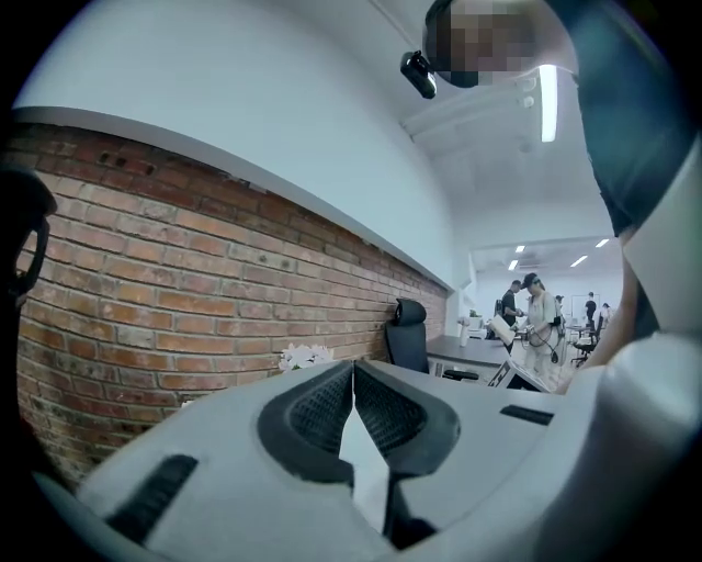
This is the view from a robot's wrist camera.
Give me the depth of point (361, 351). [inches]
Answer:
About 34.4 in.
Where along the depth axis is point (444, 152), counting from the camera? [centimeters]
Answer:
About 173.7 cm.
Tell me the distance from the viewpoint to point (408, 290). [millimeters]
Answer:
About 1349 mm.
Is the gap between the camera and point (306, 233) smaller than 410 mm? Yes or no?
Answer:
No.
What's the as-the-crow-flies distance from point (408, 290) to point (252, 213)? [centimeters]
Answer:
About 122.6 cm.
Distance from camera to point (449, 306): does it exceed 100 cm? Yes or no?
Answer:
Yes.
